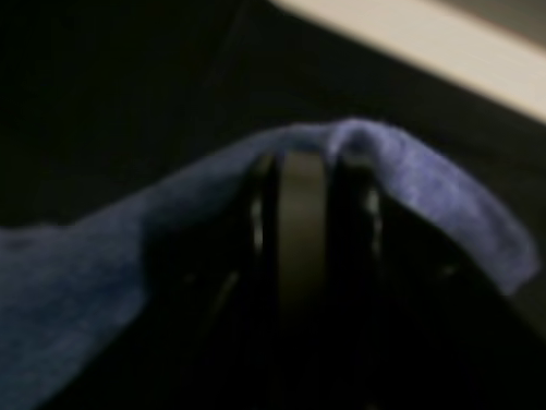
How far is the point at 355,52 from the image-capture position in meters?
0.353

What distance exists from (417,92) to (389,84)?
0.018 m

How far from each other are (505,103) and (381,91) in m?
0.084

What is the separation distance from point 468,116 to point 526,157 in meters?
0.043

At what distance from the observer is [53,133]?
28.7cm

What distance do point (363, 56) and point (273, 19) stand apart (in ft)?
0.189

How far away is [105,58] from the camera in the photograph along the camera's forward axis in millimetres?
312

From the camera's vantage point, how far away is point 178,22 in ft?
1.093

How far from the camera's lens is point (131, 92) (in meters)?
0.307

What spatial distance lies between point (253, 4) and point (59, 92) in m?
0.124

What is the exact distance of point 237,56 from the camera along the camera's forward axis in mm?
332

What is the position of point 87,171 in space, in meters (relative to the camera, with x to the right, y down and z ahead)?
(-0.084, -0.016, 0.283)

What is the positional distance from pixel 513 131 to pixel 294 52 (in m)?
0.142

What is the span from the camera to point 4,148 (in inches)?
10.92

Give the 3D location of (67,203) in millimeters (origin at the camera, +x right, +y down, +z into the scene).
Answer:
(-90, -1, 273)

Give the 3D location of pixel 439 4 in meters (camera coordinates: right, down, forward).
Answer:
(0.111, -0.132, 0.386)

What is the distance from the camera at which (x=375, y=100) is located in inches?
13.44

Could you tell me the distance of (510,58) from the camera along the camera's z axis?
1.251 ft
